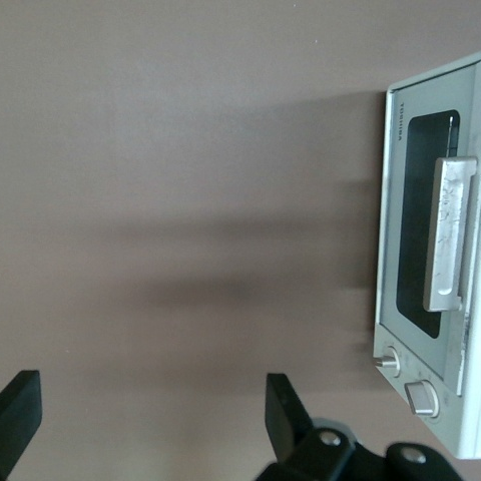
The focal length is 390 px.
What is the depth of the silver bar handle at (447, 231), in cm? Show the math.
Physical size: about 13.3 cm
Edges: (439, 311), (456, 158)
Size in the image = sqrt((456 - 439)^2 + (311 - 158)^2) = 154 px
Distance from the camera = focal length * physical size / size in the image = 390 * 13.3 / 154 = 33.7 cm
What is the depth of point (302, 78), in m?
0.480
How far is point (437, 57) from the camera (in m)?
0.472
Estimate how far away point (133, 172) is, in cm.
50.7
